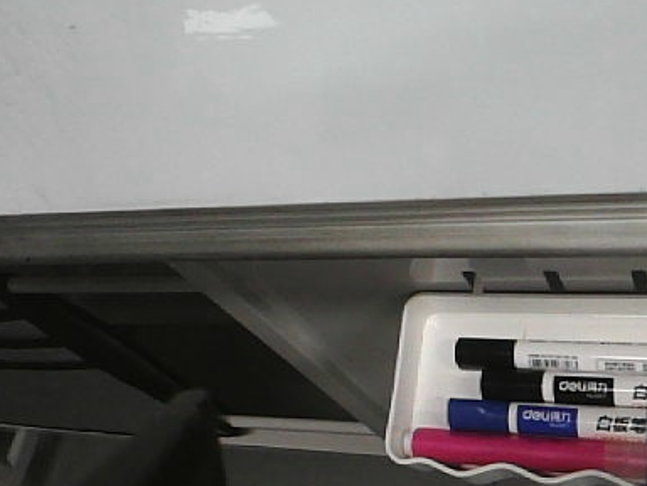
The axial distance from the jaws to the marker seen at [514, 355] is 10 inches.
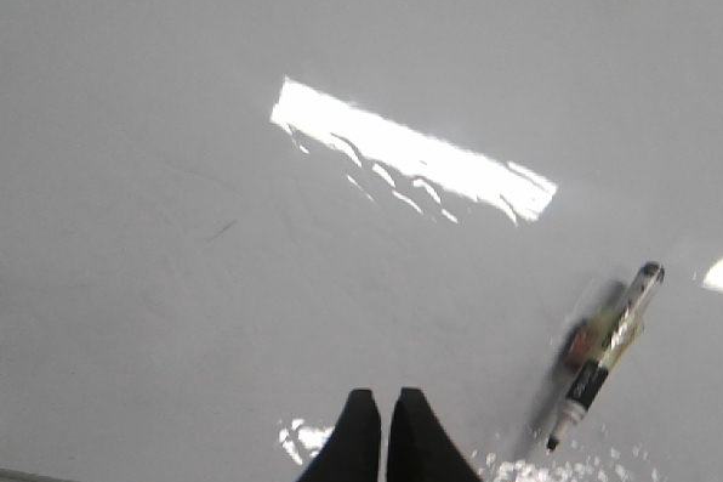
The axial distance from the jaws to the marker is 8 inches.
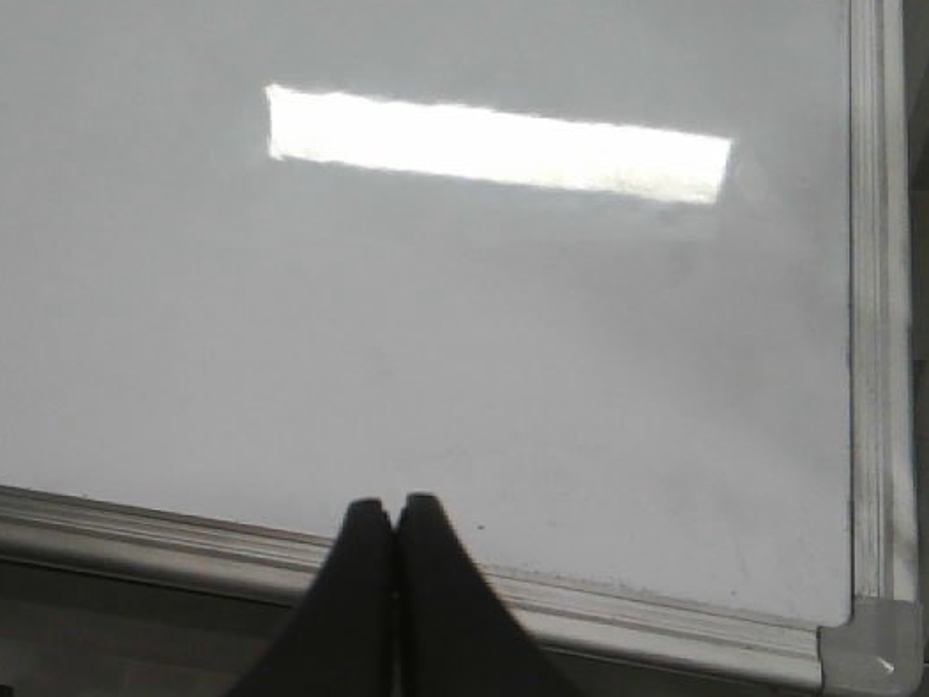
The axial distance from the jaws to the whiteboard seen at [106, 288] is 7 inches.
